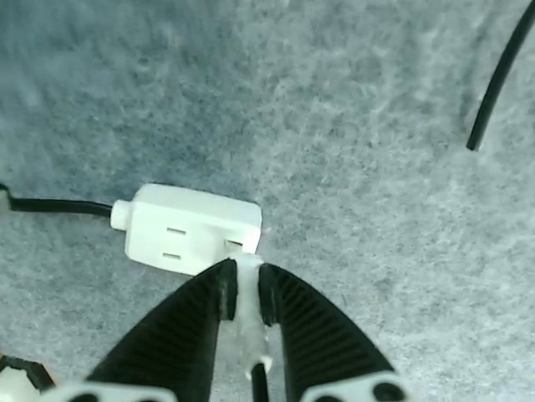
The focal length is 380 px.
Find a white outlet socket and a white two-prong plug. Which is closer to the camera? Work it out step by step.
White outlet socket: at (188, 228), depth ≈ 13.7 cm
White two-prong plug: at (247, 316), depth ≈ 11.1 cm
Compare the depths: 11.1 < 13.7
Answer: white two-prong plug
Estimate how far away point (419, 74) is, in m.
0.12
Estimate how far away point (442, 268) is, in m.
0.17
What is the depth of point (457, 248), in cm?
16.1
